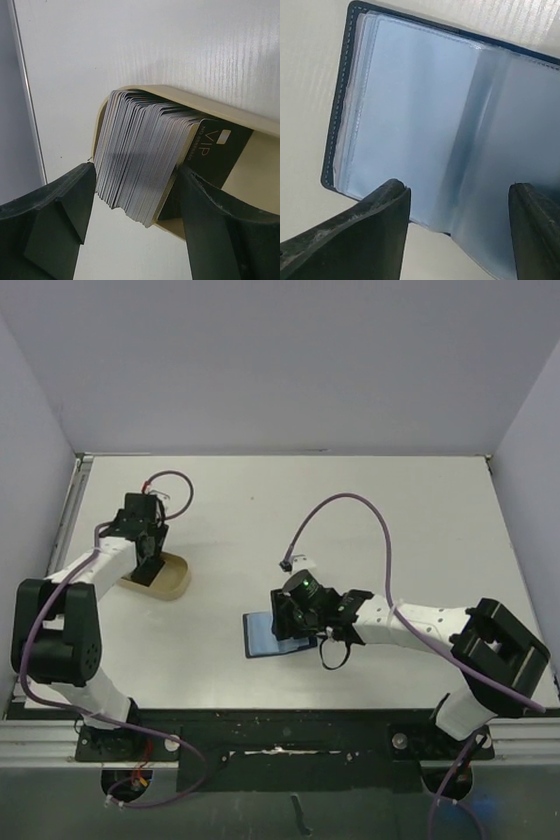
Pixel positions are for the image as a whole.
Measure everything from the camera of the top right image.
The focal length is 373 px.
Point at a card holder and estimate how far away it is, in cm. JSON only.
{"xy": [486, 126], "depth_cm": 17.1}
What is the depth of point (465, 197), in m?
0.181
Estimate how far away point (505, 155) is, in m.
0.170
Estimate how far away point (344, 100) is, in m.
0.186
